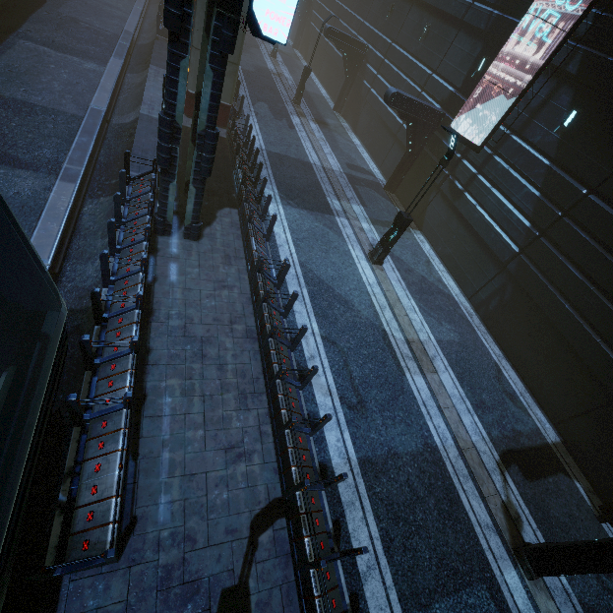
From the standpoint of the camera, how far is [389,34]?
22.2 m

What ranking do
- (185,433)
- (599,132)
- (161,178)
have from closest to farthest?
(185,433) < (161,178) < (599,132)

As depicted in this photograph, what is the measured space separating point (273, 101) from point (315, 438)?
923 inches

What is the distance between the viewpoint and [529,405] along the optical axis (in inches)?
468

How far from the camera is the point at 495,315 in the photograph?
13923 millimetres

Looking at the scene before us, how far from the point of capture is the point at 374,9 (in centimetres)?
2404

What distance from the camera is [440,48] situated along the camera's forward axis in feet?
58.4

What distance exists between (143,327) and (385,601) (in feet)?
26.2

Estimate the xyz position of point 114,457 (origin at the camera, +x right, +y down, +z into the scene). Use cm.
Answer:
(-335, 263, 548)

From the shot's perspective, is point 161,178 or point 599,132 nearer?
point 161,178

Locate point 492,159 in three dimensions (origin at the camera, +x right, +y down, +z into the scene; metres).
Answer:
(8.43, -6.64, 14.30)

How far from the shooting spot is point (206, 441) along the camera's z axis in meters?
6.85

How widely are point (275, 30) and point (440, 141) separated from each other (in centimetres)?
1330

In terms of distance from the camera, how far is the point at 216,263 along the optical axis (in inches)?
408

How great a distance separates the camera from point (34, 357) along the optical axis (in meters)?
4.62

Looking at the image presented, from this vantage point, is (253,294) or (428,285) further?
(428,285)

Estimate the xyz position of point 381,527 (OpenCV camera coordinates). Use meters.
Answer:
(1.68, 4.99, 7.11)

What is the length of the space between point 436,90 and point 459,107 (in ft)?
8.06

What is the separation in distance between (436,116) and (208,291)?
618 inches

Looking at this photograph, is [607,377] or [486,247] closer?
[607,377]

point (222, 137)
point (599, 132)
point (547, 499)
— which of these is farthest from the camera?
point (222, 137)

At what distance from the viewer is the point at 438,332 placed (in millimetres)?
12636

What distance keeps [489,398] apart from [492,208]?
27.7 feet
